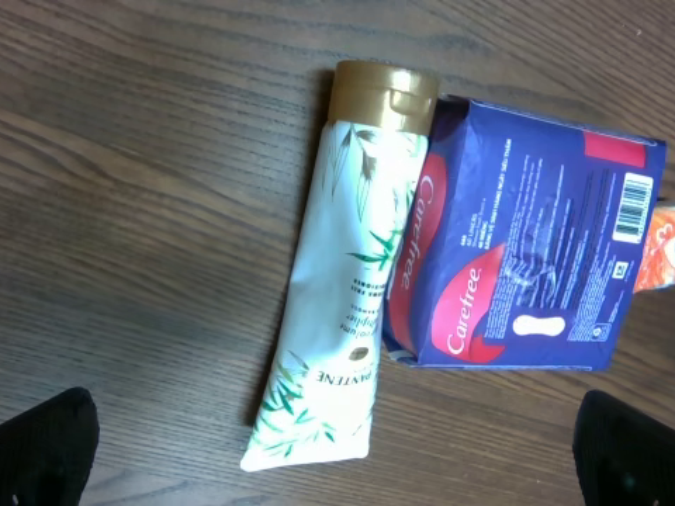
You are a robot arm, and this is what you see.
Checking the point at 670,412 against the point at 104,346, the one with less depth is the point at 104,346.
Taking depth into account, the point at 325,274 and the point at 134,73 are 12.6 centimeters apart.
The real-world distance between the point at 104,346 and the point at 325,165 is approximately 14.3 centimeters.
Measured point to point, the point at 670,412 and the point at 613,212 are 21.7 centimeters apart.
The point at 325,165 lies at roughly 20.1 centimeters from the camera.
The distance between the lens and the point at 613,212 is 21.7 centimeters.
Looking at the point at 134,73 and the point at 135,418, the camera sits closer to the point at 134,73.
